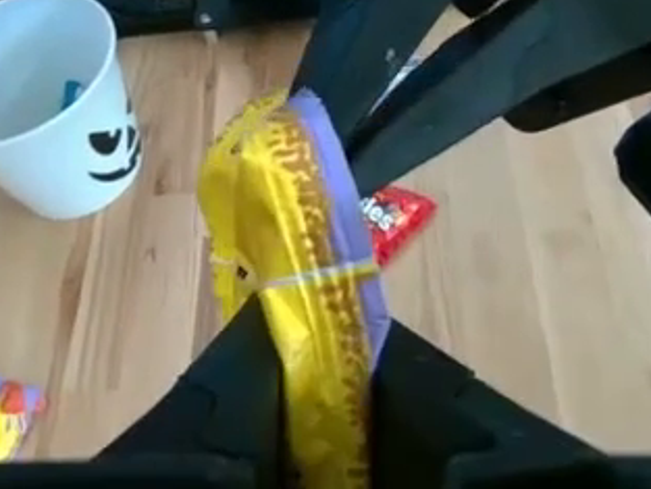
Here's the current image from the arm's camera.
viewer distance to the surface at column 109, row 169: 0.480 m
the surface at column 523, row 377 depth from viewpoint: 0.419 m
closer to viewer the surface at column 217, row 46 vs the surface at column 483, row 275: the surface at column 483, row 275
camera-to-surface at column 32, row 38 distance: 0.489 m
range the surface at column 129, row 48 to the surface at column 32, row 38: 0.116 m
